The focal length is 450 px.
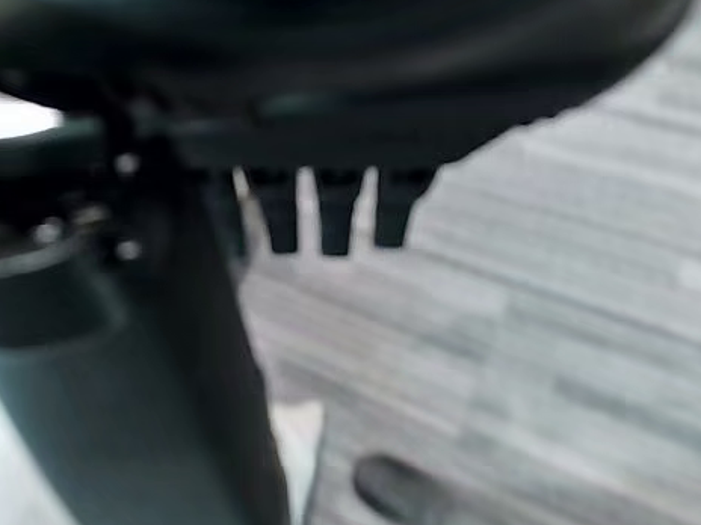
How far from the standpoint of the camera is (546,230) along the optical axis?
2.159ft

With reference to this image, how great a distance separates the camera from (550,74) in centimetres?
5.5

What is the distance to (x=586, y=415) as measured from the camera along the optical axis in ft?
1.860

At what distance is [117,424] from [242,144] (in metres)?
0.047

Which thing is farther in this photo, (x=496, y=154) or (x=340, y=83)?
(x=496, y=154)

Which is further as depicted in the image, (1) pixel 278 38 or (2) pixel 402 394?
(2) pixel 402 394

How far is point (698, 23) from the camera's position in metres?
0.730

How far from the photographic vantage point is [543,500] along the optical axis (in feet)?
1.779

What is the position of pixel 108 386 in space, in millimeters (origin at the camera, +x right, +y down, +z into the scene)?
(-36, 18, 66)

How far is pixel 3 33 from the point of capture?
4.8 centimetres

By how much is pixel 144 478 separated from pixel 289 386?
0.582 metres

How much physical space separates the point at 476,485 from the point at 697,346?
320 millimetres

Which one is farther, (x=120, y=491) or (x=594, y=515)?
(x=594, y=515)

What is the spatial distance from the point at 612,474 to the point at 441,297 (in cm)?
28.4

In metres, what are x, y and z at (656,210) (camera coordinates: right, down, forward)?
(0.419, -0.071, 0.644)

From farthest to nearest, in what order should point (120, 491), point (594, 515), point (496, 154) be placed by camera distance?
point (496, 154) → point (594, 515) → point (120, 491)

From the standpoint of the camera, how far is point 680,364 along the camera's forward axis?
572 millimetres

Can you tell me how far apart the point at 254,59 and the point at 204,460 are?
0.216 ft

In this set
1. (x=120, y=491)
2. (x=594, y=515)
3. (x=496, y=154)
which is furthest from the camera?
(x=496, y=154)

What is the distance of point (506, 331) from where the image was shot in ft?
2.027

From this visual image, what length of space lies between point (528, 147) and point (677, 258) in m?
0.250

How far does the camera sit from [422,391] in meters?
0.607

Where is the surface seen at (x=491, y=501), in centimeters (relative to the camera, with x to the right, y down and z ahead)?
(16.7, 28.5, 54.9)
